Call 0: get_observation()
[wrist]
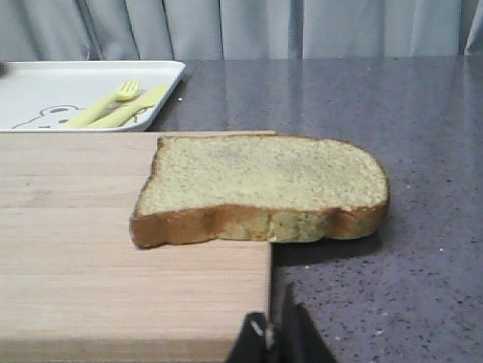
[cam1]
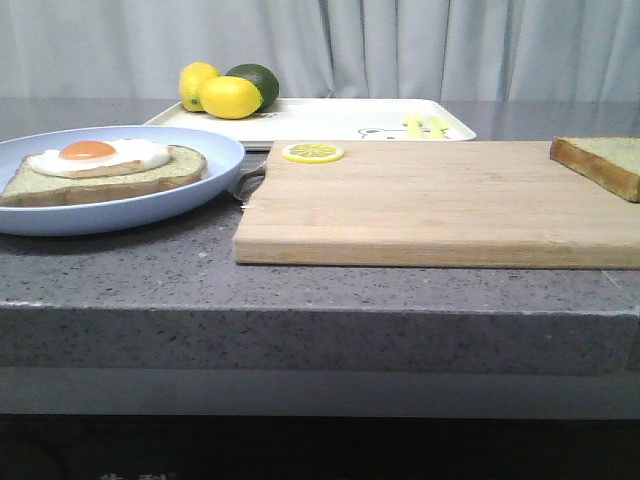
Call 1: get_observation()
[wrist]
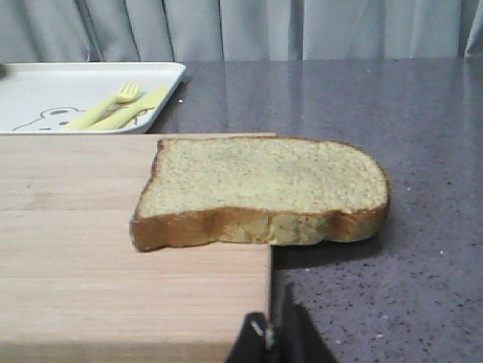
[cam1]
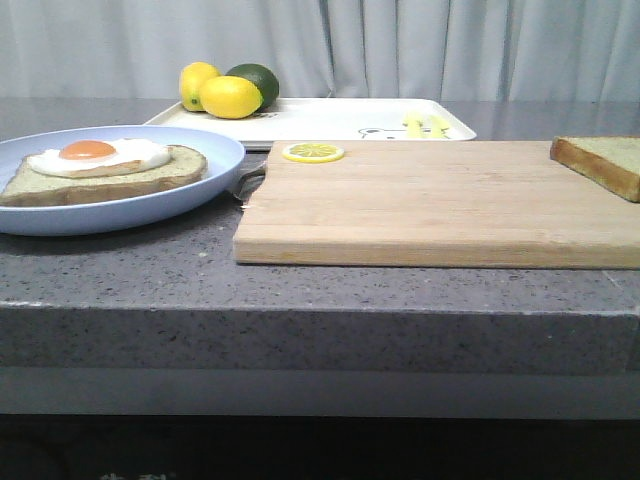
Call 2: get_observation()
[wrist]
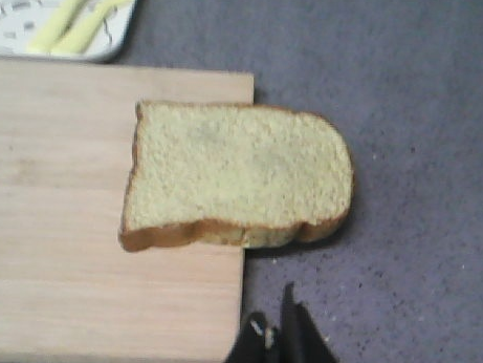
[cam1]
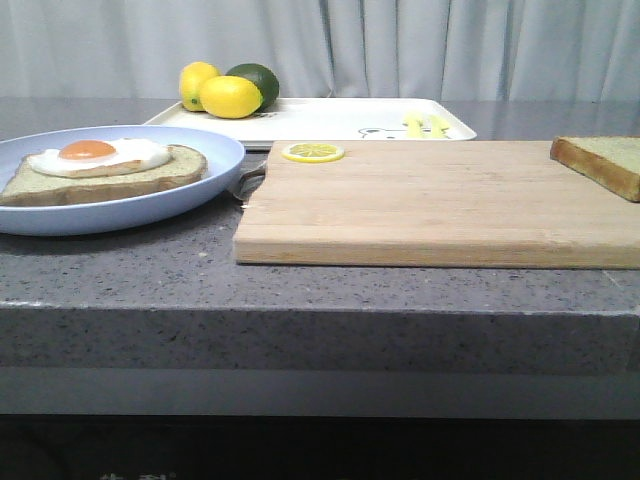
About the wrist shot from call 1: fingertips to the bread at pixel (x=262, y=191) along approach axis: 17.1cm
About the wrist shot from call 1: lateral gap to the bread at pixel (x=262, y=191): left by 0.7cm
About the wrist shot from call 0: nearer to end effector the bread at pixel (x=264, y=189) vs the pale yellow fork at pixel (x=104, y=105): the bread
